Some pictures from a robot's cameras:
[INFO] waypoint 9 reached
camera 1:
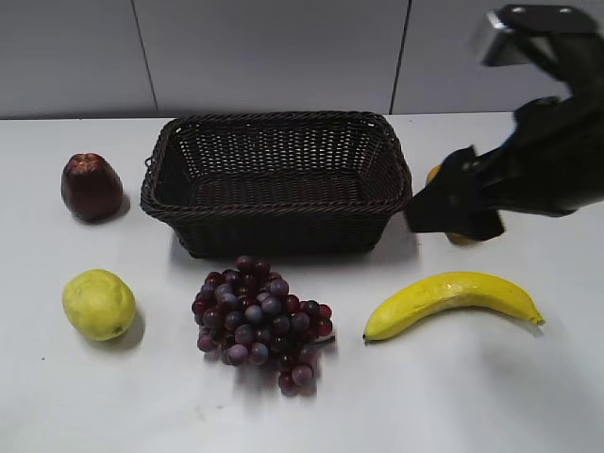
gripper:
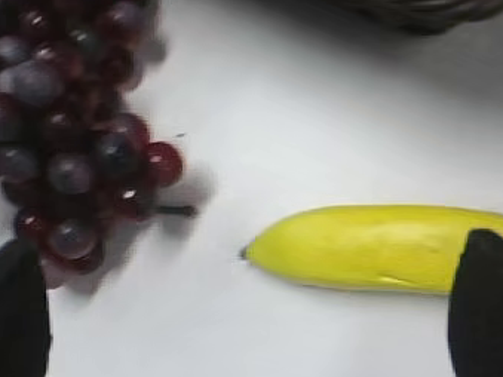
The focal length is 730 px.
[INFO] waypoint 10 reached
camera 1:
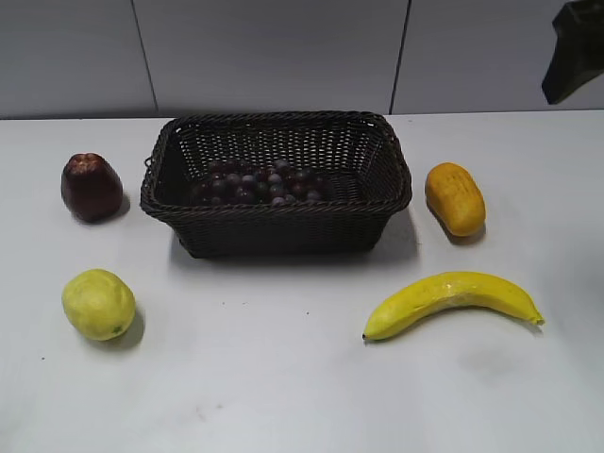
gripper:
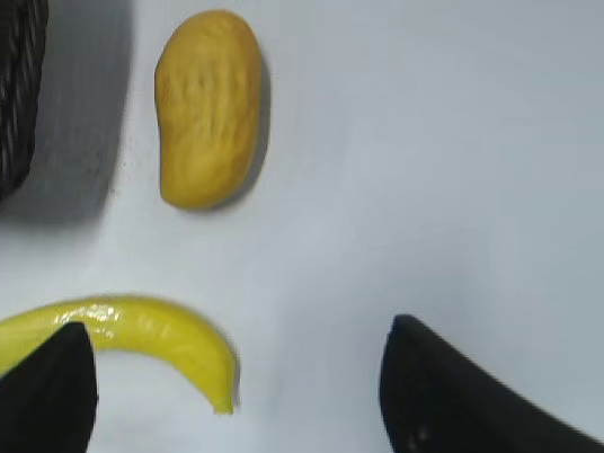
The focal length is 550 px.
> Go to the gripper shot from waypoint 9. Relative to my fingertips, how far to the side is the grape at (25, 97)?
7.9 centimeters to the left
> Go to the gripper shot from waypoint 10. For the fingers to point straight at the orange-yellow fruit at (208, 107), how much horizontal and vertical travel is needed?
1.3 centimeters to the left; 2.1 centimeters up
